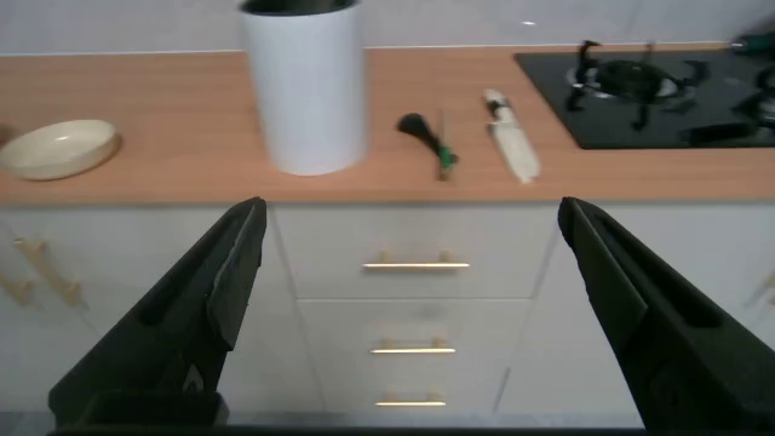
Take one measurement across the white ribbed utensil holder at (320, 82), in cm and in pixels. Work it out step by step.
True size ≈ 12.8 cm
Endpoints: (256, 89), (364, 79)
Size in the image = sqrt((364 - 256)^2 + (89 - 79)^2) = 108 px
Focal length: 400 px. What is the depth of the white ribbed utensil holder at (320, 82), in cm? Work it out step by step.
Distance from the camera = focal length * true size / size in the image = 400 * 12.8 / 108 = 47.4 cm
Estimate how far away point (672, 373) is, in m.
0.075
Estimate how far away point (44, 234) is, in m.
0.561
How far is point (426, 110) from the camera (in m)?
0.644
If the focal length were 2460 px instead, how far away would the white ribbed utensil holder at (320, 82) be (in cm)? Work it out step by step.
Distance from the camera = focal length * true size / size in the image = 2460 * 12.8 / 108 = 291.6 cm
